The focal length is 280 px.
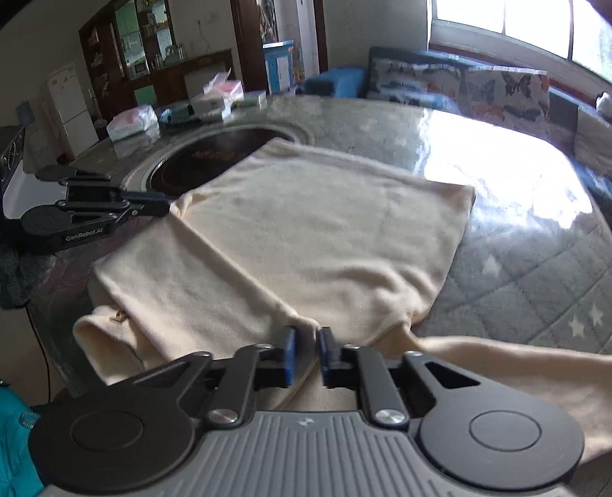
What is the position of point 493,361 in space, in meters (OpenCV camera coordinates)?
(0.118, 0.061, 0.144)

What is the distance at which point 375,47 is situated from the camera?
1.504 meters

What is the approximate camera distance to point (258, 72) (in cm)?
218.7

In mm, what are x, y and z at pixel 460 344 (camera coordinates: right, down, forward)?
(88, 45, 140)

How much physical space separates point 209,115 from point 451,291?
0.567m

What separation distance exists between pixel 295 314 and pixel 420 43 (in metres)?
2.163

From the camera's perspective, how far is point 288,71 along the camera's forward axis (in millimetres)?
3049

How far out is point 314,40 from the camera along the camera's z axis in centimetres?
343.4

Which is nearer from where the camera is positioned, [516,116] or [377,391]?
[377,391]

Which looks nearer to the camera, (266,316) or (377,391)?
(377,391)

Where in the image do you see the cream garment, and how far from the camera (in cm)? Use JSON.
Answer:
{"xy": [325, 229], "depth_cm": 24.7}

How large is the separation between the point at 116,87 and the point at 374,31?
12.221 ft

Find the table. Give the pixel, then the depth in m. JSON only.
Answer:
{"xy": [536, 268], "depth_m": 0.199}

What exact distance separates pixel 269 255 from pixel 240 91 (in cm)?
58.2

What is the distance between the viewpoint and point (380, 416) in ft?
0.181

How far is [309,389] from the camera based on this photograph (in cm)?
14.1

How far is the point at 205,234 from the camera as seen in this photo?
25.5 cm

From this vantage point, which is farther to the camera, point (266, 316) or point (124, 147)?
point (124, 147)

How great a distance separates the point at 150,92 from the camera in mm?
2761
